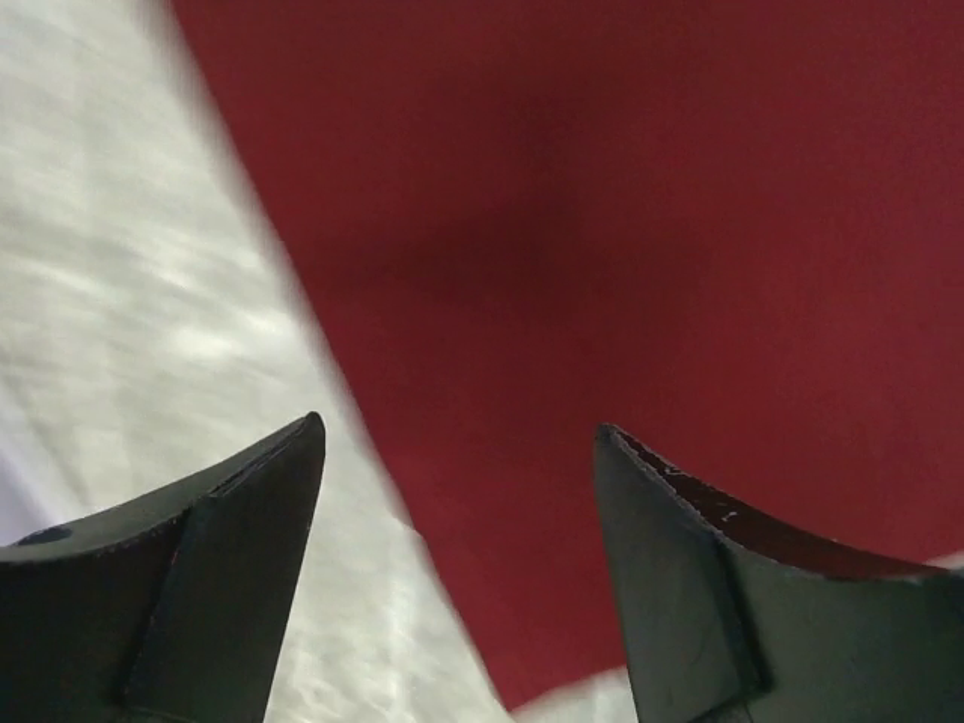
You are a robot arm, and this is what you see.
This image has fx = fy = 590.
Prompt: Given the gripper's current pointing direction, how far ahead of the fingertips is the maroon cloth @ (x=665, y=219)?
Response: 9.4 cm

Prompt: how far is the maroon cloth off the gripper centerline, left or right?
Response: Right by 7.1 cm

